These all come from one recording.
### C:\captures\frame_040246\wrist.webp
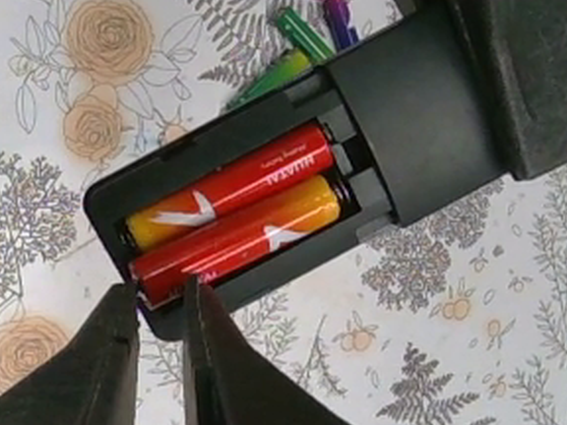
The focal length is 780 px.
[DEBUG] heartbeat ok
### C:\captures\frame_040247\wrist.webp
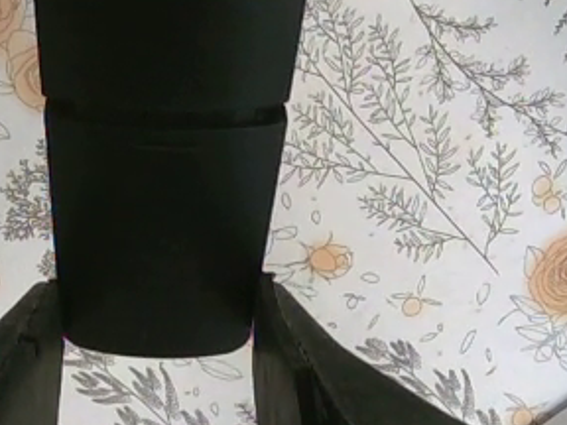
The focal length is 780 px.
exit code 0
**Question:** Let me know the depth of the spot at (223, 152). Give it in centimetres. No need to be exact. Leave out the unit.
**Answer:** 13

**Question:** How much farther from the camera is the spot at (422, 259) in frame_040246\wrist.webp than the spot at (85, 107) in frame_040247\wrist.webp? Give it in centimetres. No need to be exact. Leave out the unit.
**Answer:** 29

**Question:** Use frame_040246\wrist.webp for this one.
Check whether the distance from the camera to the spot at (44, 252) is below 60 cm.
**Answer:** yes

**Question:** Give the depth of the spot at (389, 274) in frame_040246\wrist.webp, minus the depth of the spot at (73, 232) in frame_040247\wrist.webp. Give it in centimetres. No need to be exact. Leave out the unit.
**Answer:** 27

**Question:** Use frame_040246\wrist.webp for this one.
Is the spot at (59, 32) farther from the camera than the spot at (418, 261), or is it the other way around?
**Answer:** spot at (418, 261)

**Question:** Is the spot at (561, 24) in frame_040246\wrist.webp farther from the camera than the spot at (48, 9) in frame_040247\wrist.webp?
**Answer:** yes

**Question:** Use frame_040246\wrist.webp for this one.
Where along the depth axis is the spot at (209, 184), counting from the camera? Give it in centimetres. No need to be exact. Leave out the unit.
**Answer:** 15

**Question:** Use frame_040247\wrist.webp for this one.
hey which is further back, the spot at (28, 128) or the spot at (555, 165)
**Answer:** spot at (555, 165)

